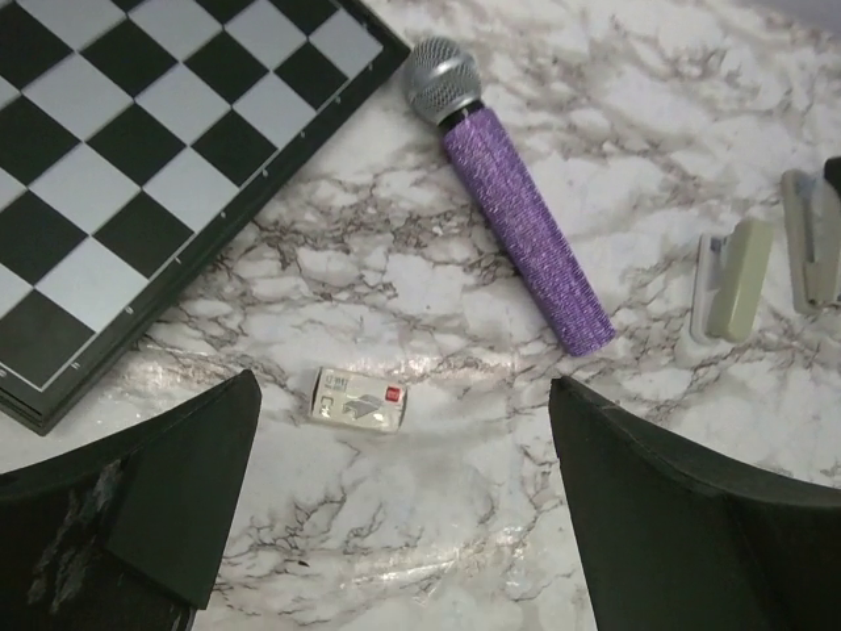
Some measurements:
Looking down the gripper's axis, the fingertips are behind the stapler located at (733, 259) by 22.8 cm.
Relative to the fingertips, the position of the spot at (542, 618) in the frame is lower.
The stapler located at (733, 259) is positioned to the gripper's right.
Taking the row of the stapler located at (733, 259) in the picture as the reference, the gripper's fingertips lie below it.
